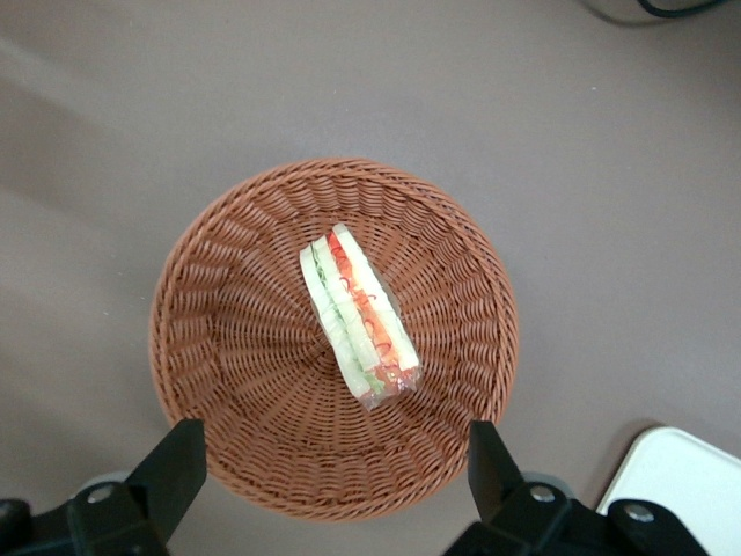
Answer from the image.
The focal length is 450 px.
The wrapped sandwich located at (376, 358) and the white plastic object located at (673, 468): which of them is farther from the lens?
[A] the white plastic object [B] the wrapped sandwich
A
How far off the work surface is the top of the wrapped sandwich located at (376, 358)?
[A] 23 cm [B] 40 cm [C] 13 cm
C
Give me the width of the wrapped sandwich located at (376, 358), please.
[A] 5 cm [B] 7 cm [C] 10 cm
A
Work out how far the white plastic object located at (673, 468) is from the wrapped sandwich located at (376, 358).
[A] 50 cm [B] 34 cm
B
